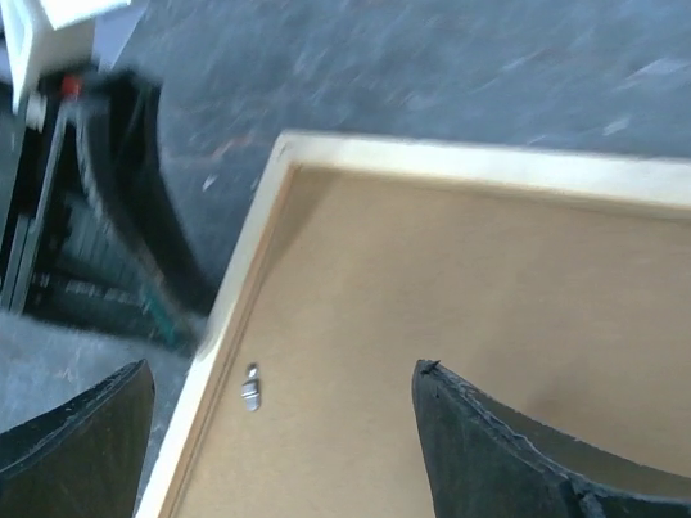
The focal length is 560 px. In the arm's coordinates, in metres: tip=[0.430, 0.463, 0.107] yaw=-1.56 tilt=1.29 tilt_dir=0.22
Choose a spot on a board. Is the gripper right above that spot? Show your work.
Board: pixel (537, 266)
Going straight down, the gripper lands at: (413, 415)
Offset right in the image ≈ 0.053 m
Offset up in the image ≈ 0.049 m
Image right, in the arm's axes = (cos(yaw), sin(yaw)) = (cos(-1.56), sin(-1.56)) = (0.011, -1.000)
Image up, in the arm's axes = (-sin(yaw), cos(yaw)) = (1.000, 0.011)
Move = offset right · image right + offset up · image up = 0.053 · (0.011, -1.000) + 0.049 · (1.000, 0.011) = (0.050, -0.052) m
Target = tip + move = (0.430, 0.463) + (0.050, -0.052) = (0.480, 0.411) m
Distance to move = √(0.050² + (-0.052)²) = 0.072 m
Lined up (within 0.02 m)? 0.072 ≥ 0.02, so no
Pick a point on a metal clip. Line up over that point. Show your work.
Metal clip: pixel (251, 388)
Going straight down, the gripper lands at: (413, 415)
Offset right in the image ≈ -0.079 m
Offset up in the image ≈ 0.018 m
Image right, in the arm's axes = (cos(yaw), sin(yaw)) = (cos(-1.56), sin(-1.56)) = (0.011, -1.000)
Image up, in the arm's axes = (-sin(yaw), cos(yaw)) = (1.000, 0.011)
Move = offset right · image right + offset up · image up = -0.079 · (0.011, -1.000) + 0.018 · (1.000, 0.011) = (0.017, 0.079) m
Target = tip + move = (0.430, 0.463) + (0.017, 0.079) = (0.447, 0.542) m
Distance to move = √(0.017² + 0.079²) = 0.081 m
Lined up before moving (within 0.02 m)? 0.081 ≥ 0.02, so no
